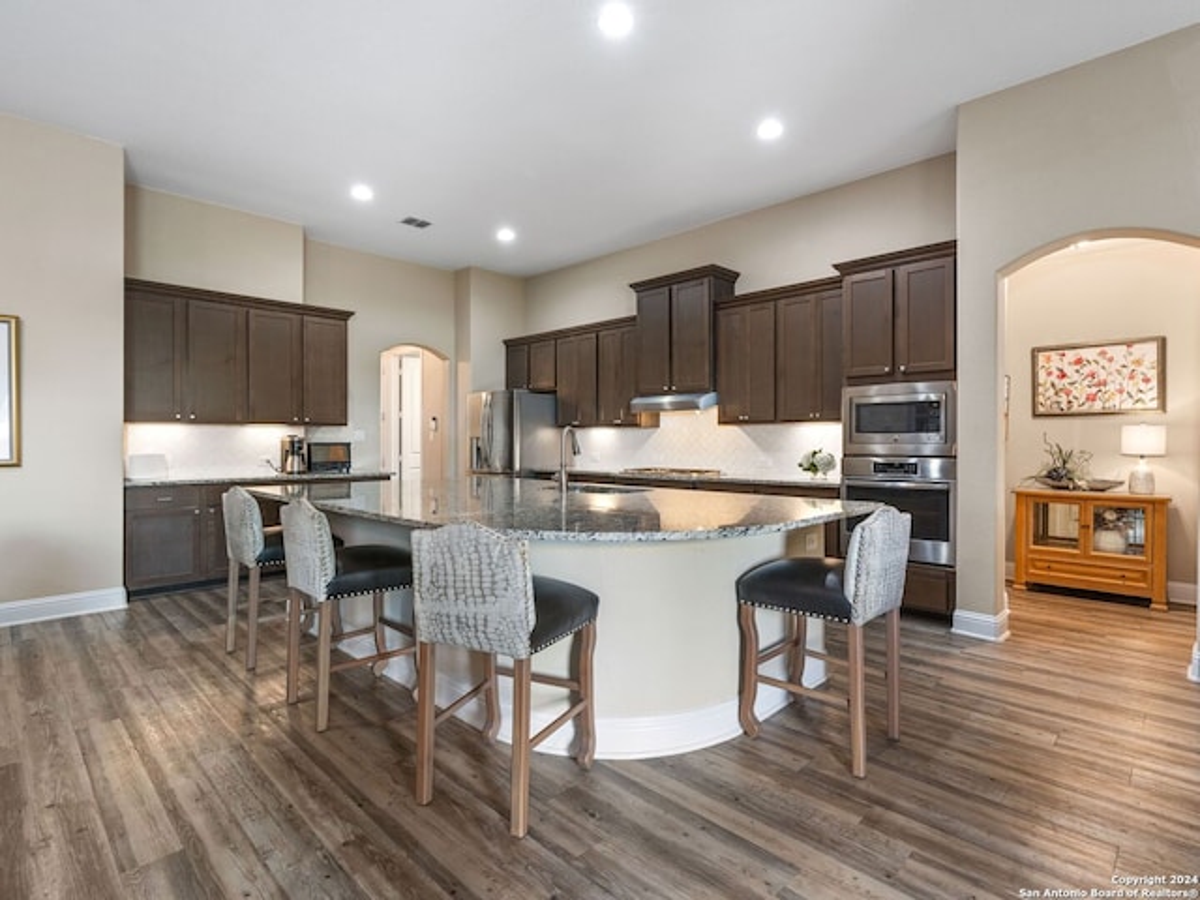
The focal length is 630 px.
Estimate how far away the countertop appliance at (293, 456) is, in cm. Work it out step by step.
Opposite edges: (293, 434), (293, 474)
Physical span ≈ 36.7 cm
Span in pixels = 474 - 434 = 40 px
Distance = focal length × physical span / span in pixels = 630 × 36.7 / 40 = 578.0 cm
